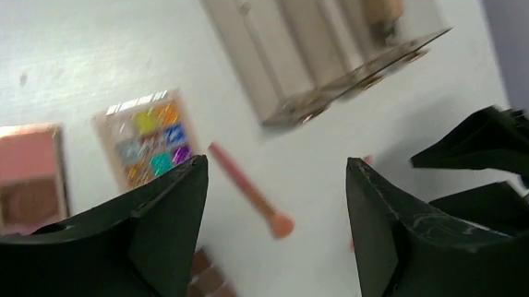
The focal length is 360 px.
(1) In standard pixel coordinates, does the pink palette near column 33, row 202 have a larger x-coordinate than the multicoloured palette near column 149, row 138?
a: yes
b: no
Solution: b
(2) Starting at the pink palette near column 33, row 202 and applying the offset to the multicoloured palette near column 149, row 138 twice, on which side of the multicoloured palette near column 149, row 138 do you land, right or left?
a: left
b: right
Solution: b
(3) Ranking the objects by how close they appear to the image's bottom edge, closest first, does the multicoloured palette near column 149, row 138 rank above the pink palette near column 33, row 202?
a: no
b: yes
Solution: a
